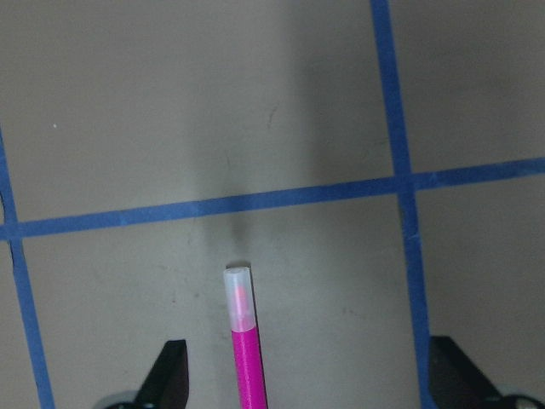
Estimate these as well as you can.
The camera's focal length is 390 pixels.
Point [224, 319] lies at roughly 223 mm from the camera.
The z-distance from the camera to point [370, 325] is 219 mm.
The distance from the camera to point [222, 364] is 227 mm.
